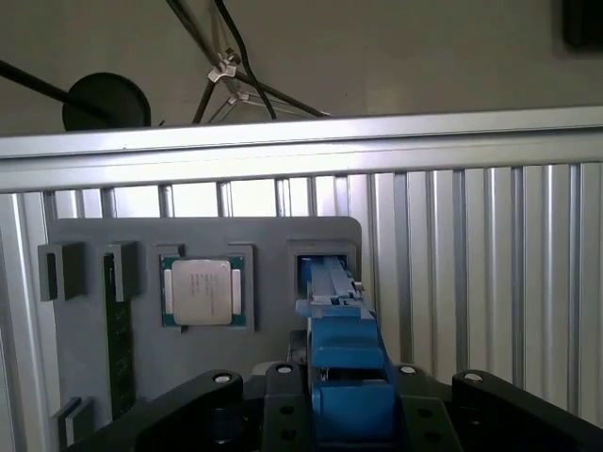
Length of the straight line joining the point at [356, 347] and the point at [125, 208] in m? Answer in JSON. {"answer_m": 0.202}
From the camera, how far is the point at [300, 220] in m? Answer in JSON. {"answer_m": 0.244}
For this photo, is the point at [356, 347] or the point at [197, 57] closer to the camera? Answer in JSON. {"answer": "point at [356, 347]"}
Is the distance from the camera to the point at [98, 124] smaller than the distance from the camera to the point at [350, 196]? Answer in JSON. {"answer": false}
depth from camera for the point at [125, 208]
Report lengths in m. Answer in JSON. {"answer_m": 0.252}
